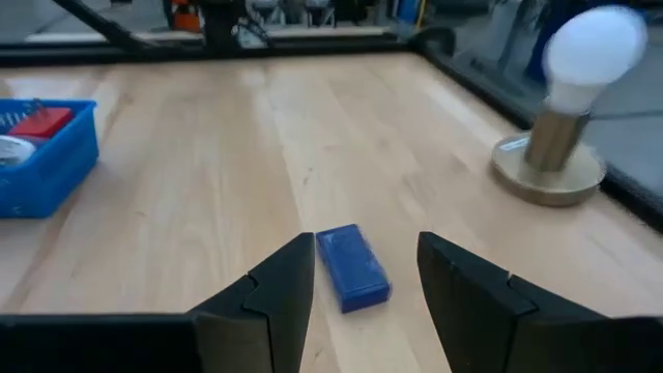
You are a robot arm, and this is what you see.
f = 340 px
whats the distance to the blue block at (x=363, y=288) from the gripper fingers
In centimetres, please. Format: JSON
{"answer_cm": 11}
